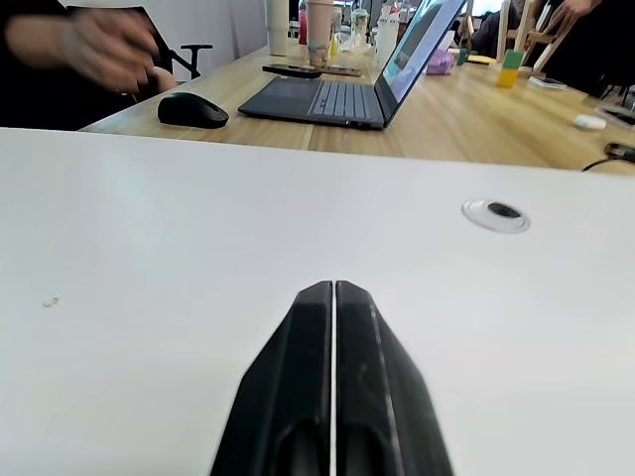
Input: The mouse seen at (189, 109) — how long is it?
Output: 3.5 inches
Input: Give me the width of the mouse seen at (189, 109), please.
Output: 1.6 inches
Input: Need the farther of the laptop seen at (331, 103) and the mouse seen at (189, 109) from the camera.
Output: the laptop
